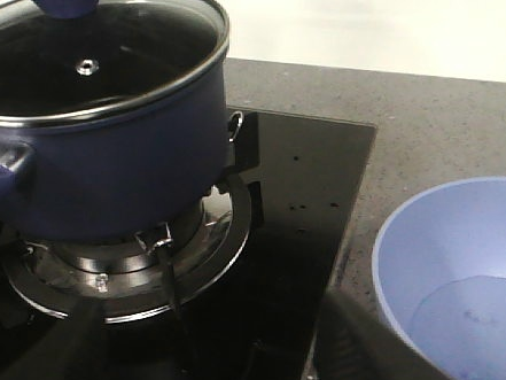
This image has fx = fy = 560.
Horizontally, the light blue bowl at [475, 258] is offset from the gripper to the right.
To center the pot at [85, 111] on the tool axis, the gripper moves 6 cm left and 1 cm up.
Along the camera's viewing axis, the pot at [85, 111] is 26 cm out.
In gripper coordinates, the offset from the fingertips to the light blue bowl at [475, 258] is 15 cm right, 9 cm down and 19 cm forward.
